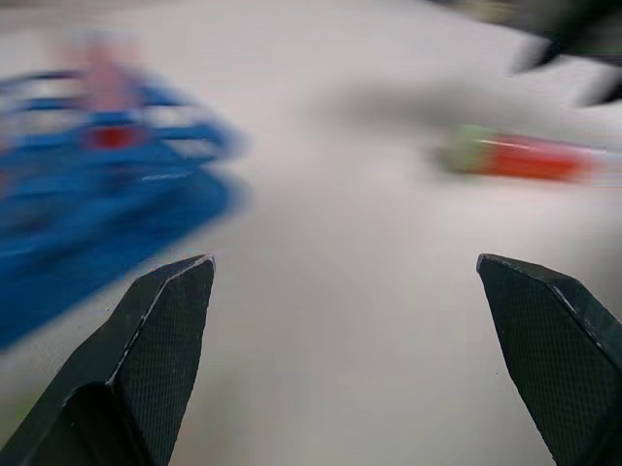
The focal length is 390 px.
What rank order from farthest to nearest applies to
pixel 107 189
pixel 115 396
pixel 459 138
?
pixel 459 138
pixel 107 189
pixel 115 396

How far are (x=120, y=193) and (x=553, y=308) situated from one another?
0.172 metres

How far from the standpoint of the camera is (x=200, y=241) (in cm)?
21.3

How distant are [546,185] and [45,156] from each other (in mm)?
318

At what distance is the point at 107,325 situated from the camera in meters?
0.064

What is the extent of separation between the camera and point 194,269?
8.7cm

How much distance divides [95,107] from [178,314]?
0.607ft

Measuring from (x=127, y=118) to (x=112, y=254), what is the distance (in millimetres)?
77

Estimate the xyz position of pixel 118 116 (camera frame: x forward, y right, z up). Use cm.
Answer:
(21.2, -10.7, 6.6)

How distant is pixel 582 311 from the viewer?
0.067 meters

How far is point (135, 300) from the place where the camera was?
69 millimetres

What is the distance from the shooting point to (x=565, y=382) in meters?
0.067

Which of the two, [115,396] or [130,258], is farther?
[130,258]

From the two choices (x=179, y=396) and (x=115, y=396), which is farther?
(x=179, y=396)

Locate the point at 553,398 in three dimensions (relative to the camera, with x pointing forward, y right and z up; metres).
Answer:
(0.070, 0.045, -0.030)

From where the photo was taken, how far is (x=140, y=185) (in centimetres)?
18.2

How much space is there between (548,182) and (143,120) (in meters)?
0.283

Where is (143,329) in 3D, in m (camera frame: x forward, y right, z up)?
(0.063, -0.027, -0.016)

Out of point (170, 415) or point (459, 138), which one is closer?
point (170, 415)

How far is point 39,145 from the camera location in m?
0.188

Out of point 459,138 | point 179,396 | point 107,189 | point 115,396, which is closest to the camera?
point 115,396

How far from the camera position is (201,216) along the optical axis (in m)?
0.222

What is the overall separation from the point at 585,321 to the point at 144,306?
0.247 feet
